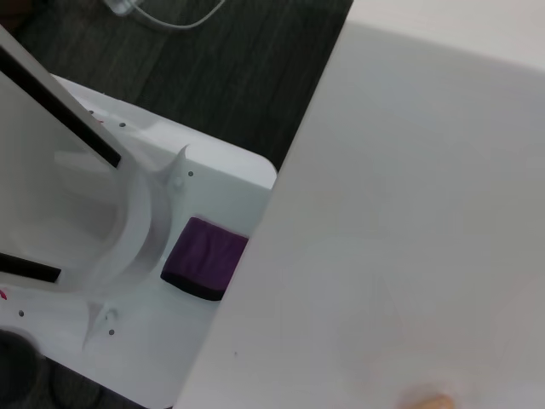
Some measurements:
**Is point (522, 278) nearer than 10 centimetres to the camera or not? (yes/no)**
No.

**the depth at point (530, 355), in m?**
About 0.221 metres from the camera.

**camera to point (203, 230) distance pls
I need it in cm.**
The camera is 74.9 centimetres from point (203, 230).

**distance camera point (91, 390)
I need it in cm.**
Estimated at 100.1 centimetres.

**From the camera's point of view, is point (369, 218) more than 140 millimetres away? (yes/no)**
Yes.

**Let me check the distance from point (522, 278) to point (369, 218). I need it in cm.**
Estimated: 7.1 centimetres.

